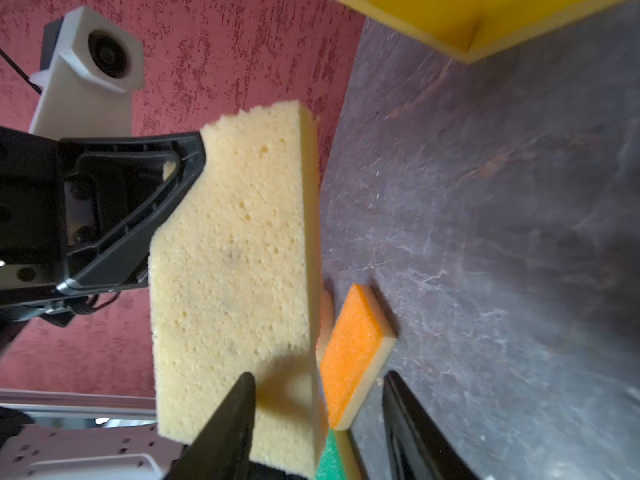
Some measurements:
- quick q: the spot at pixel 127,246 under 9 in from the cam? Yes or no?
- Yes
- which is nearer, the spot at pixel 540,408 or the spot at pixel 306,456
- The spot at pixel 306,456
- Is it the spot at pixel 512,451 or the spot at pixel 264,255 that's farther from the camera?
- The spot at pixel 512,451
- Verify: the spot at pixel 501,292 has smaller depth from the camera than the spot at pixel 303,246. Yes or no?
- No
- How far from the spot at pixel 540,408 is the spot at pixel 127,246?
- 7.5 in
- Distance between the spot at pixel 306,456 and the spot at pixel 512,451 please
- 4.2 in
